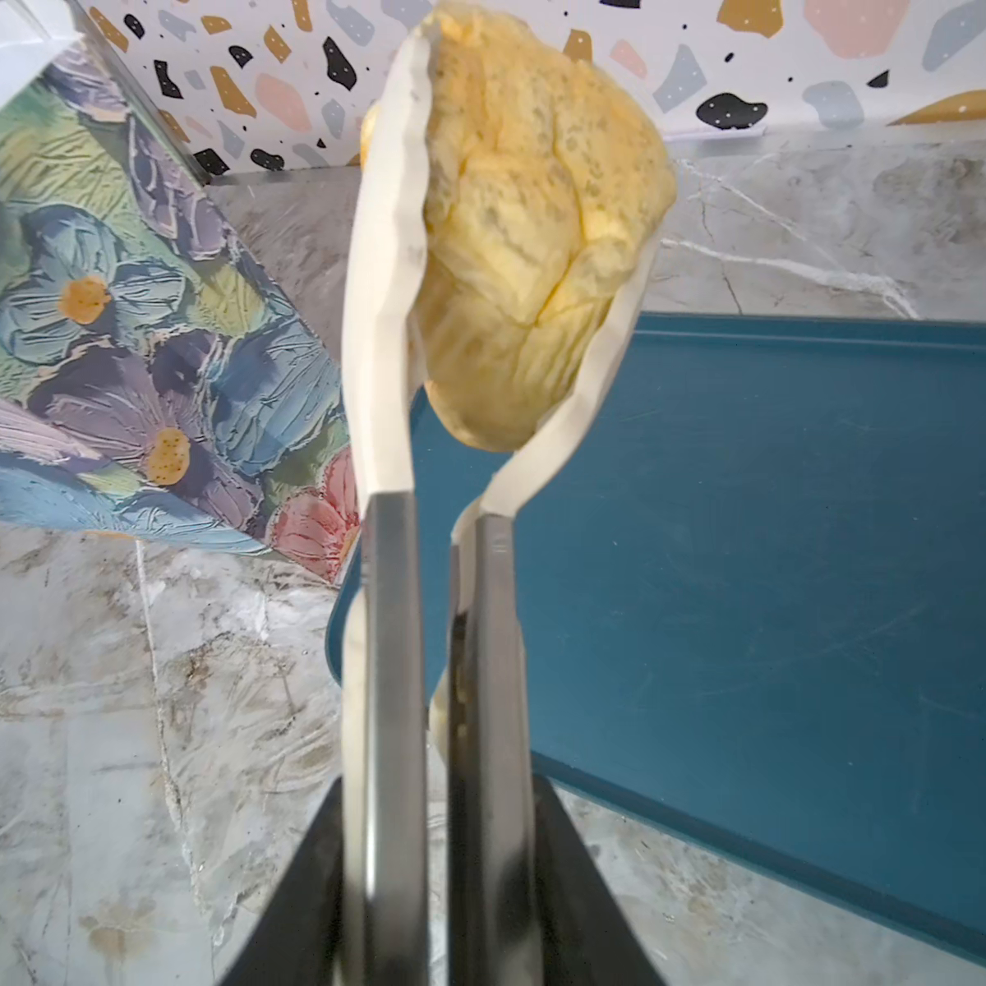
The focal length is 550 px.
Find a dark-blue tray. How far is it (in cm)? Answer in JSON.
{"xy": [866, 610], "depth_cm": 25.8}
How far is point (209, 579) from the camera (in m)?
0.421
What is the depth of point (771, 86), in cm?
40.8
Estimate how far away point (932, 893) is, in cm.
21.6
